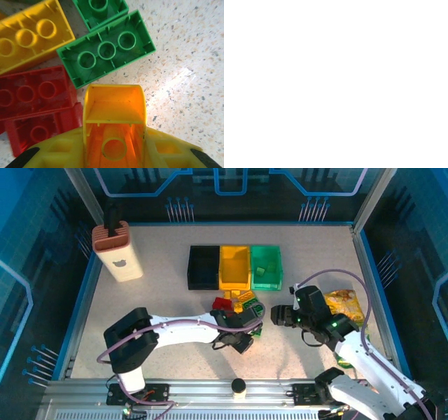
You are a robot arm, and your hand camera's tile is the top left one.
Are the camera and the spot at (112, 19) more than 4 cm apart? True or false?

true

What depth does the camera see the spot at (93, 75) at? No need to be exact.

11 cm

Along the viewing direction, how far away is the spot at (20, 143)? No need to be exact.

10 cm

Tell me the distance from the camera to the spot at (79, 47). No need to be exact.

11 cm

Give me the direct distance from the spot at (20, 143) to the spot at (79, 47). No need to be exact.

8 cm

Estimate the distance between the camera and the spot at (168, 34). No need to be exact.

12 cm

